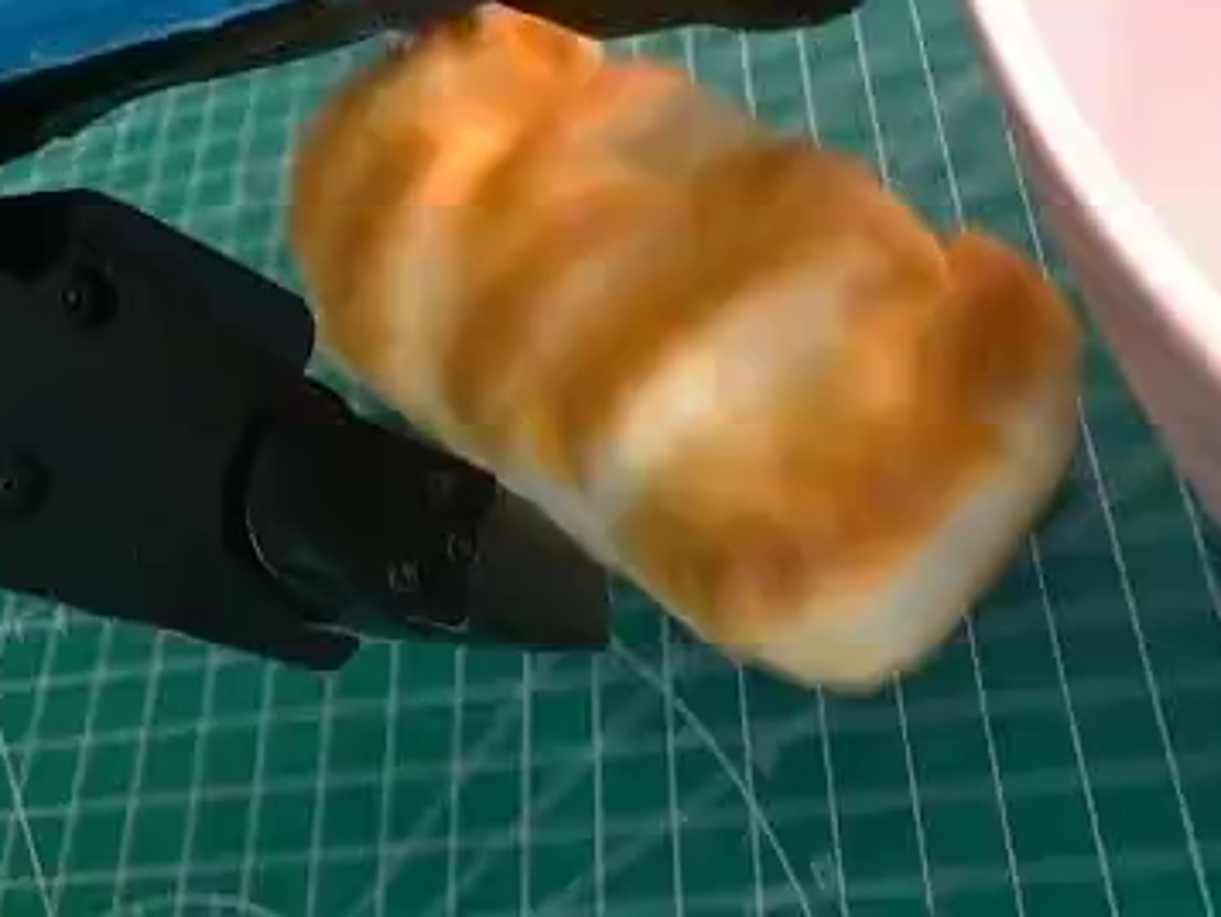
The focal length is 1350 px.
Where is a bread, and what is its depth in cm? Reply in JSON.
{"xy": [791, 402], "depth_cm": 14.5}
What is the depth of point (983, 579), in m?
0.152
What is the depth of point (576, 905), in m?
0.161
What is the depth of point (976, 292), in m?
0.147
